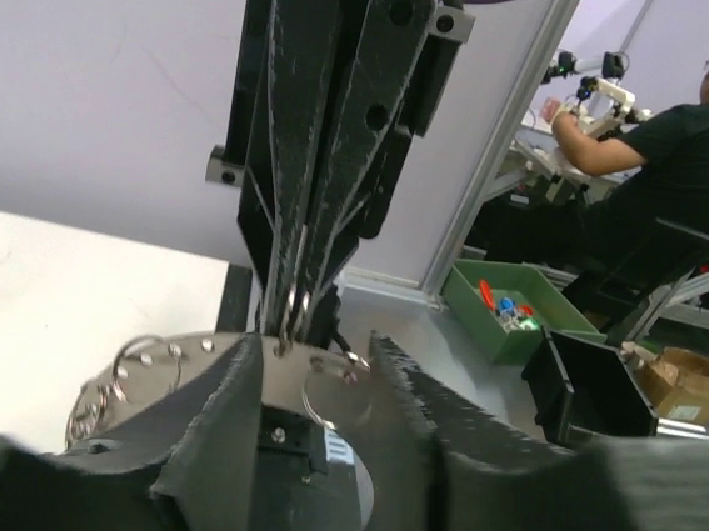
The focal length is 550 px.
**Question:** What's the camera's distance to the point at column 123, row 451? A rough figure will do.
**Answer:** That's 0.07 m.

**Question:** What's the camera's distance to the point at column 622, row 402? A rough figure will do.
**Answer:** That's 0.73 m.

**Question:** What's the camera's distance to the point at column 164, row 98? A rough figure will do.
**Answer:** That's 0.75 m.

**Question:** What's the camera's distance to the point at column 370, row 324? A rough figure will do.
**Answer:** That's 0.79 m.

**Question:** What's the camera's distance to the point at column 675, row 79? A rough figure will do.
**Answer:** That's 2.89 m.

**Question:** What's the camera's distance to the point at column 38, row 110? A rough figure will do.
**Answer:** That's 0.73 m.

